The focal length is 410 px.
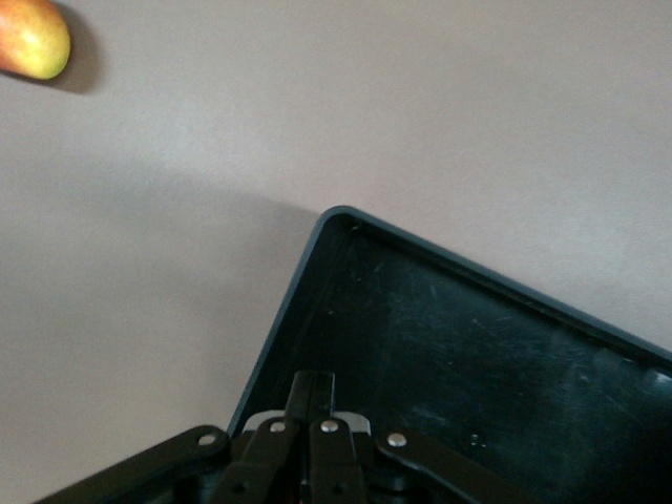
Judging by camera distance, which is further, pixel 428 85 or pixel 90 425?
pixel 90 425

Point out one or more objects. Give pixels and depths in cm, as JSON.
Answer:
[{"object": "box floor", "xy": [473, 347], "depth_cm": 29.6}]

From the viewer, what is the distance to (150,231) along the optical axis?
1.042ft

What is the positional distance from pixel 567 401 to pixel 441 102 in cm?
23.3

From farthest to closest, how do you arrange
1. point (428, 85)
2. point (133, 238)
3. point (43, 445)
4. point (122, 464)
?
point (43, 445), point (133, 238), point (428, 85), point (122, 464)

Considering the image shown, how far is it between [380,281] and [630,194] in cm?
18.2

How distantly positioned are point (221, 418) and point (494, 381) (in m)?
0.214

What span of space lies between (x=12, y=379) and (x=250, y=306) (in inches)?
8.72

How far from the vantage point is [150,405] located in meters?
0.331

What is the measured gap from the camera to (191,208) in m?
0.312

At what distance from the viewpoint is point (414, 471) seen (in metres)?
0.099

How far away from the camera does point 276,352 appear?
239 mm

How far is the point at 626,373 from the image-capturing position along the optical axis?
0.939ft

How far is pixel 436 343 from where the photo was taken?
0.299m

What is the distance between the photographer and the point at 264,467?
93mm

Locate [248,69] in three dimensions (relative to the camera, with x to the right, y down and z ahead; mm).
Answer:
(-67, -138, 298)

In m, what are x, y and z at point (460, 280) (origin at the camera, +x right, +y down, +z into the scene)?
(0.087, 0.018, 0.293)

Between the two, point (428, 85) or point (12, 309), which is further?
point (12, 309)
